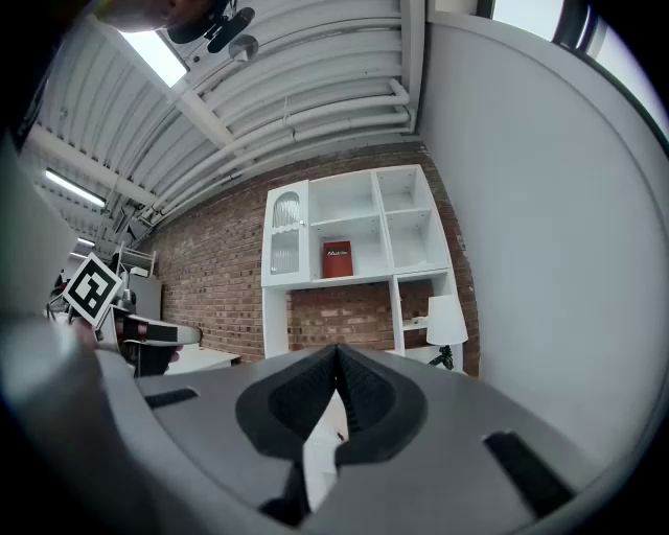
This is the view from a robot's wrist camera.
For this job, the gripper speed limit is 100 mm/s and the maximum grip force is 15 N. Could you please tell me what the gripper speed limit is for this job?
100 mm/s
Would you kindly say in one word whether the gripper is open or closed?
Closed
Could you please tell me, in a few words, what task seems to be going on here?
Possibly handling items near a shelf
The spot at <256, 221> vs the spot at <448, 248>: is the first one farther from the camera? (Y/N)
Y
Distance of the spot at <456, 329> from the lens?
approx. 18.0 inches
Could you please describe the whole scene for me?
A white shelving unit with a glass-panelled door stands against a brick wall, holding a reddish item and a white lamp. A plain pale partition is on the right, and white pipes and strip lights run across the ceiling. On the left there is a black-and-white square marker among some equipment, and dark gripper fingers are in the foreground.
